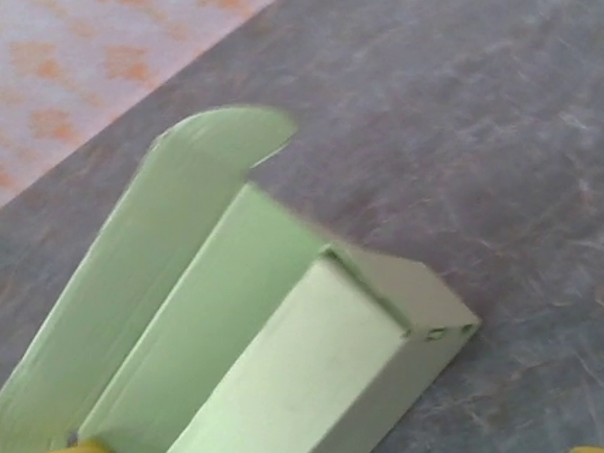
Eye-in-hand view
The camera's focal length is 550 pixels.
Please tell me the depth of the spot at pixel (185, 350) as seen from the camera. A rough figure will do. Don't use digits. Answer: twenty-three centimetres
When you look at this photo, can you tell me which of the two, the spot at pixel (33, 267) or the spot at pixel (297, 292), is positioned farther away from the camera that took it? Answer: the spot at pixel (33, 267)
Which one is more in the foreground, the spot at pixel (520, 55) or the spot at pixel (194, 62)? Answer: the spot at pixel (520, 55)
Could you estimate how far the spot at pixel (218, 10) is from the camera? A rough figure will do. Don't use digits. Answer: fifty-seven centimetres
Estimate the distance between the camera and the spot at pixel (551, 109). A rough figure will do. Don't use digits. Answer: twenty-nine centimetres
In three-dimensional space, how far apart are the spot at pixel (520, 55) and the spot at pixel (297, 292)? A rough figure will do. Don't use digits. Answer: twenty-three centimetres
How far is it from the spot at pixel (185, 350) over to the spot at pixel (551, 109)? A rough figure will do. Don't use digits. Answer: twenty-three centimetres
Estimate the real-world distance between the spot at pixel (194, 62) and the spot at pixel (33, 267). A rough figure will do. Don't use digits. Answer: twenty-nine centimetres
